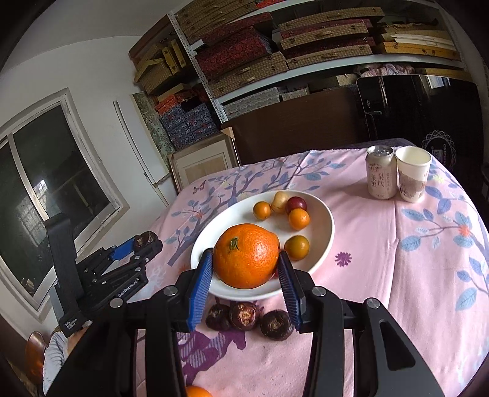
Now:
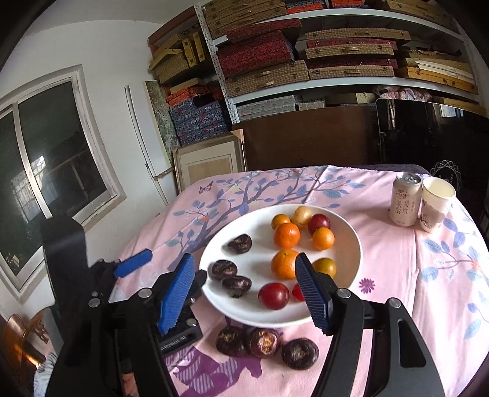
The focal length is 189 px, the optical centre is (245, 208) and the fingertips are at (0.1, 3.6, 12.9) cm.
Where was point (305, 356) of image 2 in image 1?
[280, 326]
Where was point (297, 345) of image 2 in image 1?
[273, 317]
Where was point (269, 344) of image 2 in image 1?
[248, 316]
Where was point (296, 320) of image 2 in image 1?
[271, 292]
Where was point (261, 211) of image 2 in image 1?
[244, 201]
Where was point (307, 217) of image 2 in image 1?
[284, 201]
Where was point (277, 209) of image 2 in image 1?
[259, 197]
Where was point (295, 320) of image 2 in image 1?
[270, 292]
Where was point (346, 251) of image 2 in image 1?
[319, 229]
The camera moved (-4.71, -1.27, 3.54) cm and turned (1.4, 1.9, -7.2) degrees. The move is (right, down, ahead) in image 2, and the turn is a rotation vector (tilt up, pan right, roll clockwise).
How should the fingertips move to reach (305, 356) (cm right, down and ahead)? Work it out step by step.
In image 1: (280, 326)
Lens distortion: too large to triangulate
Depth ≈ 14.7 cm
Right of the camera ≈ 6.4 cm
Down from the camera ≈ 15.8 cm
From the fingertips = (right, down, depth) - fingertips = (6.4, 15.8, 14.7) - (0.1, 3.6, 12.9) = (6.3, 12.2, 1.8) cm
Between the fingers? no
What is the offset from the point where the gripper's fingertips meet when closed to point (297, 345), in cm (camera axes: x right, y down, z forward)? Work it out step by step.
In image 1: (273, 317)
Lens distortion: too large to triangulate
Depth ≈ 16.0 cm
Right of the camera ≈ 5.6 cm
Down from the camera ≈ 15.0 cm
From the fingertips = (right, down, depth) - fingertips = (5.6, 15.0, 16.0) - (0.1, 3.6, 12.9) = (5.5, 11.4, 3.1) cm
Between the fingers? no
